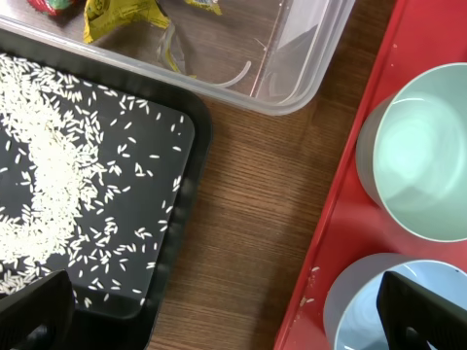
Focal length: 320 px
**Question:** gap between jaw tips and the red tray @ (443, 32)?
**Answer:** About 0.269 metres.

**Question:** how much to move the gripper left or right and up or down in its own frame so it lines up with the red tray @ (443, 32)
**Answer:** 0.169 metres to the right; 0.066 metres up.

